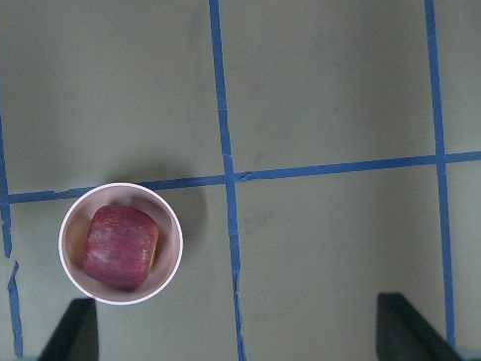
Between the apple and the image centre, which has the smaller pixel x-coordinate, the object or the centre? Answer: the object
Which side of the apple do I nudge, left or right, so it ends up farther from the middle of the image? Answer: right
